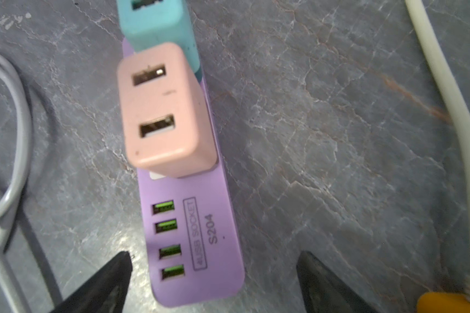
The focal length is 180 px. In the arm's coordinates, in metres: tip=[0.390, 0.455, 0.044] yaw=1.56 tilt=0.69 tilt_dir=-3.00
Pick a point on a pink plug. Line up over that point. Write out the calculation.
Pink plug: at (160, 113)
Spot straight below the gripper: (211, 262)
Offset right in the picture ≈ -0.011 m
Offset up in the picture ≈ 0.056 m
Picture right, in the arm's axes = (cos(yaw), sin(yaw)) = (cos(1.56), sin(1.56)) = (0.011, 1.000)
Picture up, in the arm's axes = (-sin(yaw), cos(yaw)) = (-1.000, 0.011)
Move = offset right * picture right + offset up * picture up = -0.011 * (0.011, 1.000) + 0.056 * (-1.000, 0.011) = (-0.056, -0.010) m
Target = tip + move = (0.390, 0.455) + (-0.056, -0.010) = (0.334, 0.445) m
Length of the move = sqrt((-0.056)^2 + (-0.010)^2) = 0.057 m
Lined up before the move (within 0.02 m)? 0.057 >= 0.02, so no
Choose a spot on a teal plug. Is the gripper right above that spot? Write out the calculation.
Teal plug: at (155, 22)
Spot straight below the gripper: (211, 262)
Offset right in the picture ≈ -0.015 m
Offset up in the picture ≈ 0.091 m
Picture right, in the arm's axes = (cos(yaw), sin(yaw)) = (cos(1.56), sin(1.56)) = (0.011, 1.000)
Picture up, in the arm's axes = (-sin(yaw), cos(yaw)) = (-1.000, 0.011)
Move = offset right * picture right + offset up * picture up = -0.015 * (0.011, 1.000) + 0.091 * (-1.000, 0.011) = (-0.091, -0.014) m
Target = tip + move = (0.390, 0.455) + (-0.091, -0.014) = (0.299, 0.441) m
Length of the move = sqrt((-0.091)^2 + (-0.014)^2) = 0.092 m
Lined up (within 0.02 m)? 0.092 >= 0.02, so no
